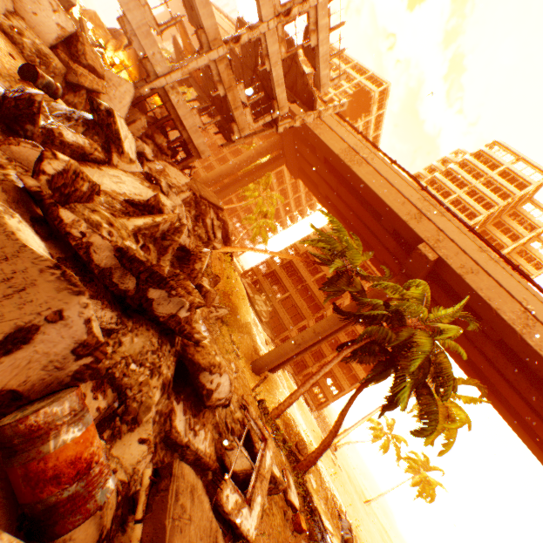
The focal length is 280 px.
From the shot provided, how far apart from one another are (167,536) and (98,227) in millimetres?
3892

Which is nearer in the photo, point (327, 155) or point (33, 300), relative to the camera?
point (33, 300)

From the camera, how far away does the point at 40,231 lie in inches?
137

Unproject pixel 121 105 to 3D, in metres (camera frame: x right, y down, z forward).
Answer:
(-6.65, -7.38, 12.45)

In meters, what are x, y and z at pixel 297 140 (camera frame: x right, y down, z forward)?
(3.34, -16.69, 35.79)

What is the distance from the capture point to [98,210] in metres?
4.52

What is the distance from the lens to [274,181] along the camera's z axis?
191 feet

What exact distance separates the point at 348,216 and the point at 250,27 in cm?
2275

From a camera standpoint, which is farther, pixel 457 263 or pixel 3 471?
pixel 457 263

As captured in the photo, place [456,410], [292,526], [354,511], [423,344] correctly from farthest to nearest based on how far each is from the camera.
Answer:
1. [354,511]
2. [456,410]
3. [423,344]
4. [292,526]

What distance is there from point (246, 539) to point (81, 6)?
3133cm

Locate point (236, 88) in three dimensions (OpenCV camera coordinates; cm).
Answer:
(-201, -1057, 1622)

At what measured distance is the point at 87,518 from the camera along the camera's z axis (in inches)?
79.0

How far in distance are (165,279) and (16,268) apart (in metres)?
1.83

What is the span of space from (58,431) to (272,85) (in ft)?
65.8

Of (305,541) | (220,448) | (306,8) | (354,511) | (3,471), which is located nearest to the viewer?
(3,471)

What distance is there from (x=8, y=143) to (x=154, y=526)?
5489 millimetres

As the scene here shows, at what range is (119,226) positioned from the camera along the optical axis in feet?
15.5

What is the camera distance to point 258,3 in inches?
541

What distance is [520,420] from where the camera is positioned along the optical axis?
24.1m

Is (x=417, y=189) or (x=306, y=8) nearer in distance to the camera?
(x=306, y=8)

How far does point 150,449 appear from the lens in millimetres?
3709

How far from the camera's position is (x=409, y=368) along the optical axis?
510 inches
